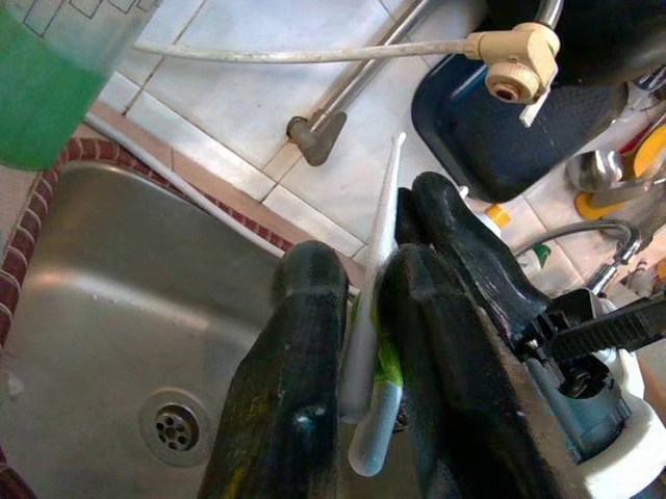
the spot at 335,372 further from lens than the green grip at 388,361 no
